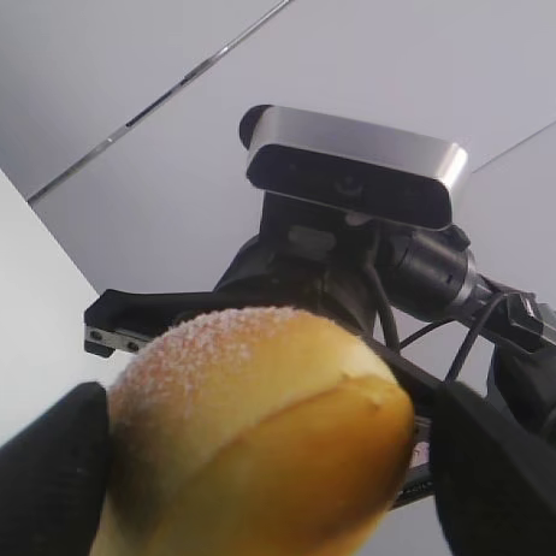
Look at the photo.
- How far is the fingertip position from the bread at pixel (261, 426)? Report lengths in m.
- about 0.016 meters
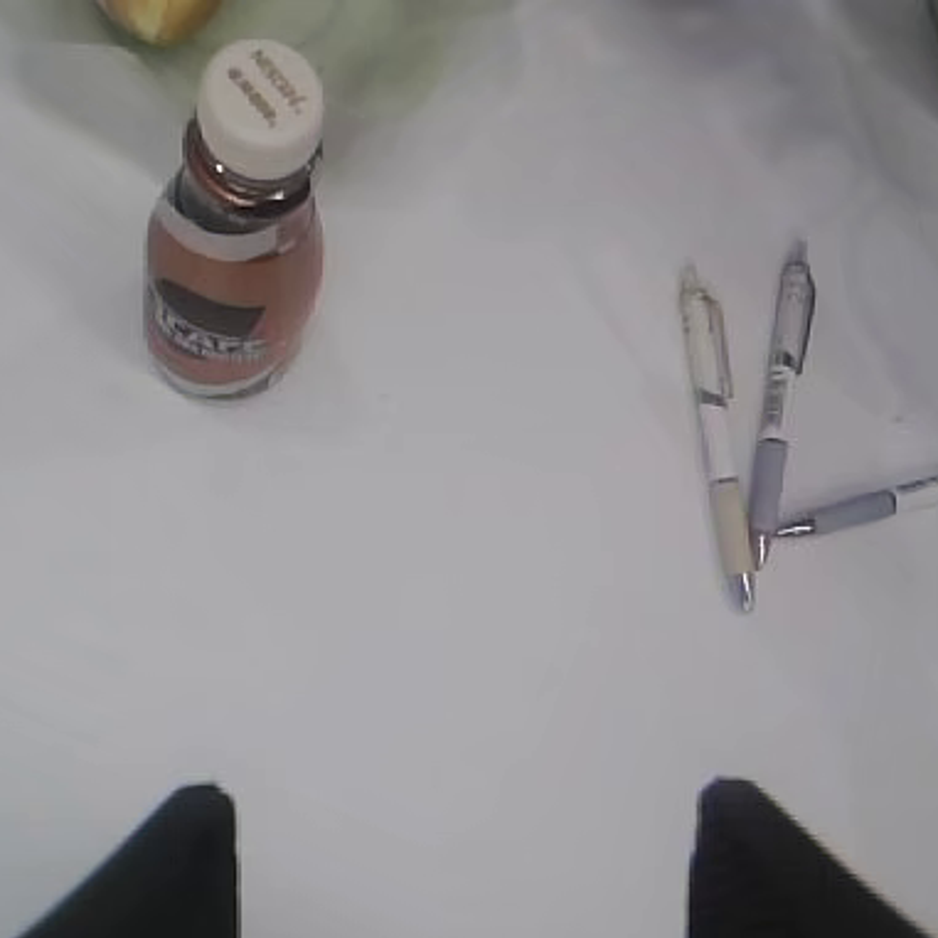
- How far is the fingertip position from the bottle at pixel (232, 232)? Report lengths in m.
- about 0.265 meters
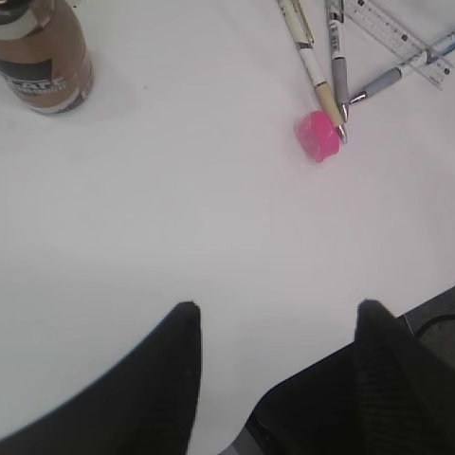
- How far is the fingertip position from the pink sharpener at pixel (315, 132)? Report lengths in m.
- about 0.263 meters
